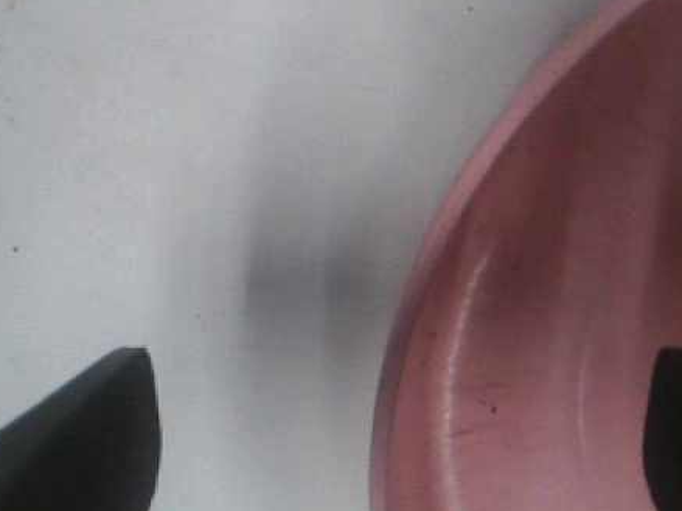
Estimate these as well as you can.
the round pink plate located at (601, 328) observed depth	156 mm.
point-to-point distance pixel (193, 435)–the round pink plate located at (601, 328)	88 mm.
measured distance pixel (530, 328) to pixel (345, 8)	74 mm.
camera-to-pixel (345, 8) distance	152 mm.
